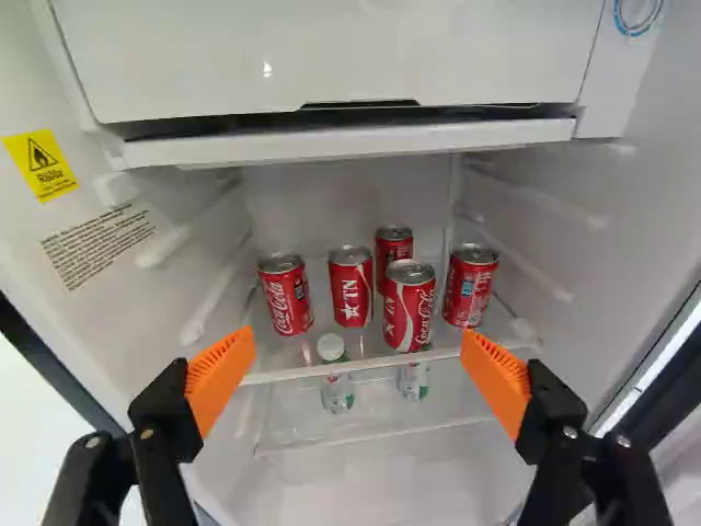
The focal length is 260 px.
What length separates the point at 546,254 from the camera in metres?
0.30

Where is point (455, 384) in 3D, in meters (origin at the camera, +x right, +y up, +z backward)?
(0.172, -0.201, -0.477)

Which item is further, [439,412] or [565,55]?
[439,412]

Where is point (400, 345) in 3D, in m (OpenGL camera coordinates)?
(0.048, -0.088, -0.321)

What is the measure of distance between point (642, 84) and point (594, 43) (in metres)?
0.06

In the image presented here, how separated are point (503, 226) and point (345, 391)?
1.152 feet

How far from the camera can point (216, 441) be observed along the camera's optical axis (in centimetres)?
29.5

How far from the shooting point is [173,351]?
9.12 inches

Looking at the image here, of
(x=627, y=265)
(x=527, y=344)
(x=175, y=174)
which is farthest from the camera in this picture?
(x=527, y=344)

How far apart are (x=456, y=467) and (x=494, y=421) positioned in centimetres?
14.6

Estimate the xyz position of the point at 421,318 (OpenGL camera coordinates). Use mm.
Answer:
(68, -50, -297)

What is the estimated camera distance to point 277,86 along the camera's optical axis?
0.16 m

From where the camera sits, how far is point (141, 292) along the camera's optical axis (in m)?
0.20

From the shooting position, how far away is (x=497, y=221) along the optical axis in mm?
385

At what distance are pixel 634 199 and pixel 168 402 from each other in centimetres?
33.9

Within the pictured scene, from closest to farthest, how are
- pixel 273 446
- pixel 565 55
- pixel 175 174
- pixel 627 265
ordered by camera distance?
pixel 565 55 → pixel 627 265 → pixel 175 174 → pixel 273 446

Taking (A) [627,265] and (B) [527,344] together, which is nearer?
(A) [627,265]

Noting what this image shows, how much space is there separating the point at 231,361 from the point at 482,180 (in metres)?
0.42

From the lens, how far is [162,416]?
0.10m

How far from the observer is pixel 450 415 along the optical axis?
43.9 cm

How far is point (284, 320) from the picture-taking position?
337mm

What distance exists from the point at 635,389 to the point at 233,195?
521 mm
